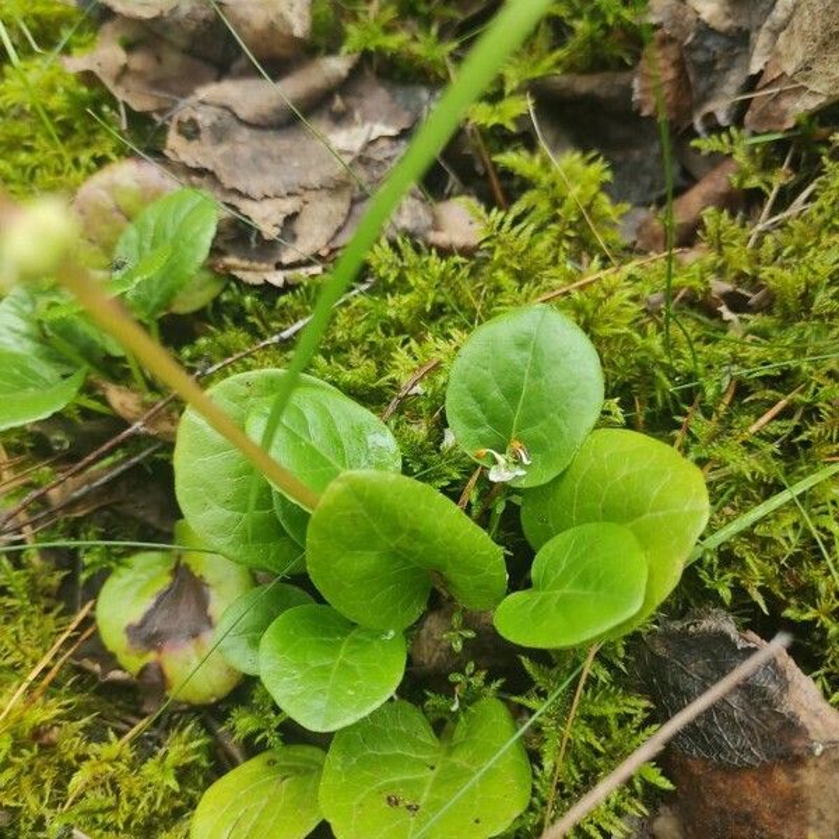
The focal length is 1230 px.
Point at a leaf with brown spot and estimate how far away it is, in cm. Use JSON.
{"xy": [172, 617], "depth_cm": 29.4}
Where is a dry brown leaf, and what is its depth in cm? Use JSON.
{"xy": [278, 92], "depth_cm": 32.9}
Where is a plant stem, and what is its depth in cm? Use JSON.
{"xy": [179, 381], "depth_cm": 18.6}
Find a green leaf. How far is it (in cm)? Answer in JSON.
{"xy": [231, 481], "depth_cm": 26.8}
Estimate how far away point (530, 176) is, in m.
0.322
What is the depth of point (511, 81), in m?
0.331
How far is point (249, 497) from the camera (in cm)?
26.8
